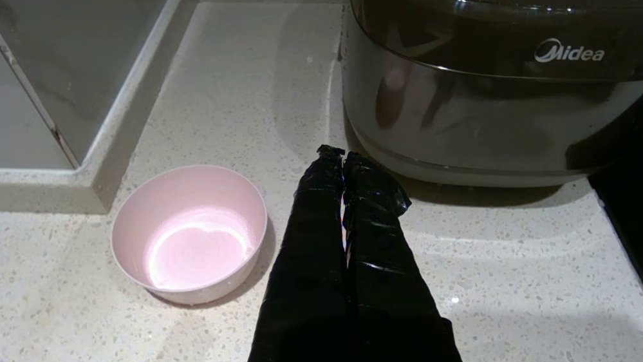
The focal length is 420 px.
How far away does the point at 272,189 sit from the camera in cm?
39.5

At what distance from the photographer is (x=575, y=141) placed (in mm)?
327

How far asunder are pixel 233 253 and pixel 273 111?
18.5cm

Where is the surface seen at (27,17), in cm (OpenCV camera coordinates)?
(-20.5, -11.4, 28.4)

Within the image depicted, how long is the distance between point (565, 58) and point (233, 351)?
0.971 feet

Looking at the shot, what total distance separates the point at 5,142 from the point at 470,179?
1.254 ft

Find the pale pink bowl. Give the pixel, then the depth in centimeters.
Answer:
[189, 234], 35.5 centimeters

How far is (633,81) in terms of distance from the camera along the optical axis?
0.950 feet

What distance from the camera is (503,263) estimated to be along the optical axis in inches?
13.88

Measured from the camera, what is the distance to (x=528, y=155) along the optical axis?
0.337 meters

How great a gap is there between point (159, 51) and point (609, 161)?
18.44 inches

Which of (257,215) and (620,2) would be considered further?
(257,215)

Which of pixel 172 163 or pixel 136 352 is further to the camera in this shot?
pixel 172 163

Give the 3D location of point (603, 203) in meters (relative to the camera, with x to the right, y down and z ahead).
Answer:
(0.255, 0.021, 0.392)

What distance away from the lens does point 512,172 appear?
1.155ft

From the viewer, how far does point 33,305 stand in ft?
1.033

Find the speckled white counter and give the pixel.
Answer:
(15,324)

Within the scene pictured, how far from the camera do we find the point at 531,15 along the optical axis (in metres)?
0.256

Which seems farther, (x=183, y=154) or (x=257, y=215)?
(x=183, y=154)
